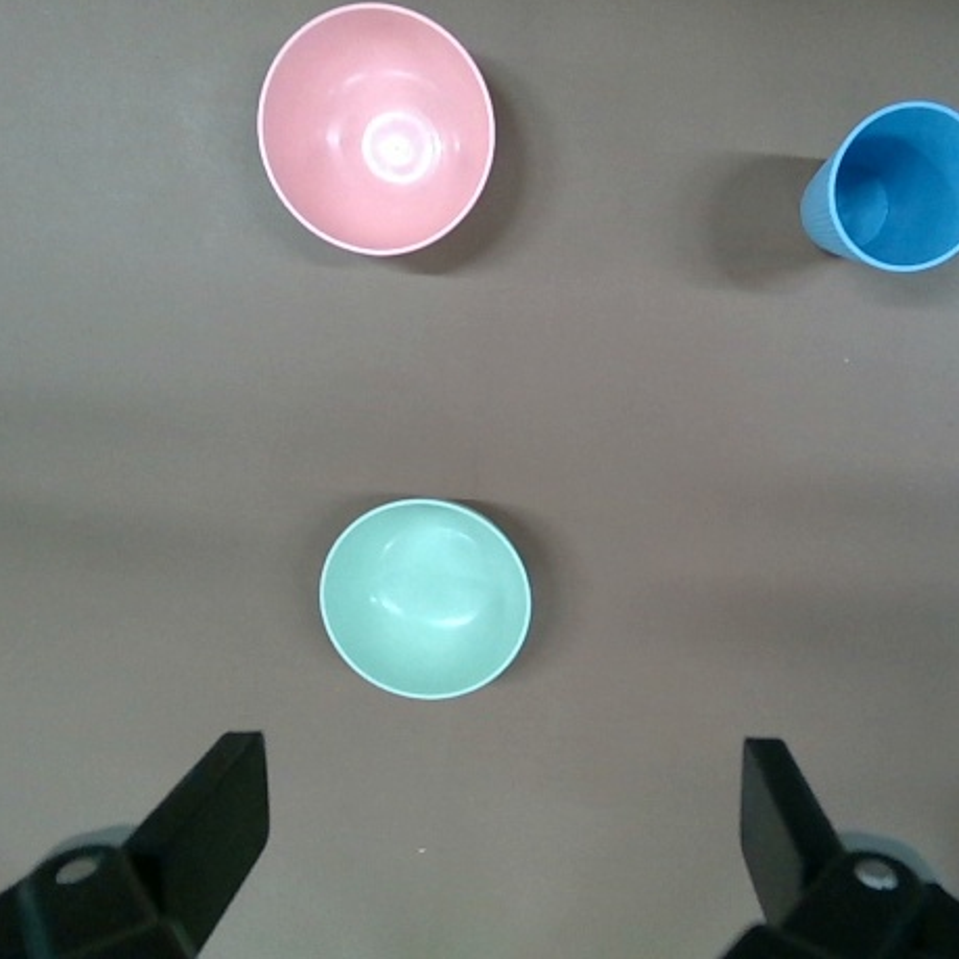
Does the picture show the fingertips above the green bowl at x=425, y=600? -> no
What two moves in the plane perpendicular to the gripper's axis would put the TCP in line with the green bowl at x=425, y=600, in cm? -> left: 8.3; down: 8.3
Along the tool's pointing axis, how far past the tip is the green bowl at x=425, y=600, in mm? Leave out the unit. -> 392
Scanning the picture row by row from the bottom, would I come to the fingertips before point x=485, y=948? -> no
